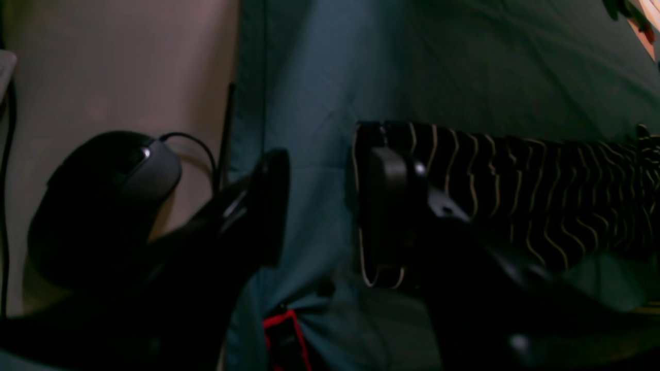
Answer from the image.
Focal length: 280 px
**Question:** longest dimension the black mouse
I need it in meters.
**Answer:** ~0.103 m

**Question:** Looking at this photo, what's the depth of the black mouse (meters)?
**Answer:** ~0.172 m

